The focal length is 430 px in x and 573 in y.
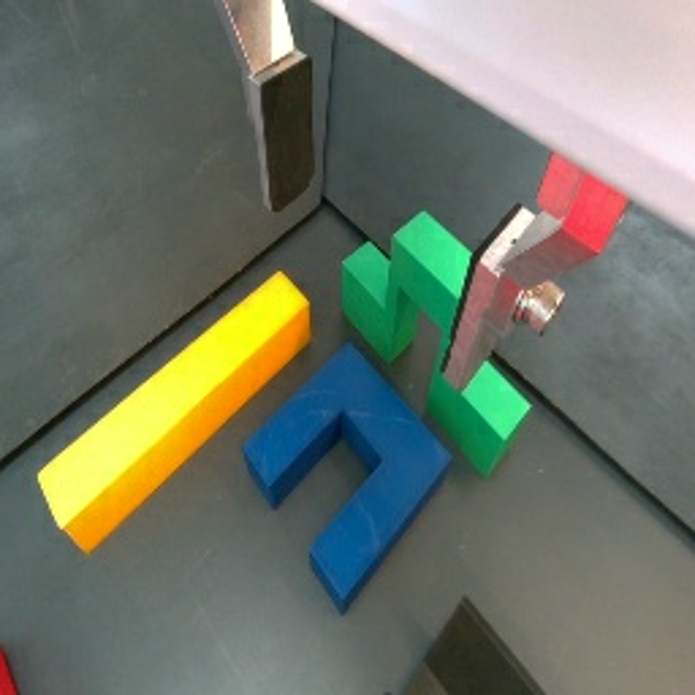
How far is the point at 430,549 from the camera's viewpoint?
11.14 inches

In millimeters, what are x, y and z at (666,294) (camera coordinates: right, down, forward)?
(226, -29, 291)

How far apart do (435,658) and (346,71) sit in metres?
0.40

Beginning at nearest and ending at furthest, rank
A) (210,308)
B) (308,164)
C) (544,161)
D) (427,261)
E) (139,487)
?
1. (308,164)
2. (427,261)
3. (139,487)
4. (544,161)
5. (210,308)

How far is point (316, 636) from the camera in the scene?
0.26 metres

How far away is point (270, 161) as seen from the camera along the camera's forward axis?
0.507ft

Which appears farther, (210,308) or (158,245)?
(210,308)

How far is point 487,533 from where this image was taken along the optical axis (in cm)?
28.8

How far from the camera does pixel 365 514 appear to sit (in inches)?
10.35

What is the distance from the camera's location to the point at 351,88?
16.77 inches

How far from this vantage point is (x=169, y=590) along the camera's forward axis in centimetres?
27.0

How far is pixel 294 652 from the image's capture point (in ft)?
0.83

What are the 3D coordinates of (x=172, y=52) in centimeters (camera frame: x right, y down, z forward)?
(-13.8, -18.5, 34.9)

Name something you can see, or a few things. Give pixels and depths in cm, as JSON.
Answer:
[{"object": "yellow bar", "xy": [180, 411], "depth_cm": 28.7}, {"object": "green blocks", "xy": [427, 264], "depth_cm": 26.5}, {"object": "blue block", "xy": [400, 460], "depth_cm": 27.9}]

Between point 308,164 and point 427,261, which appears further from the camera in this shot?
point 427,261

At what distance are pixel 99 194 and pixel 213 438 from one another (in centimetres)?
16.7

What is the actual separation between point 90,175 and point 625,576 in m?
0.43

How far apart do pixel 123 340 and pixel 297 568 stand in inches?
7.69
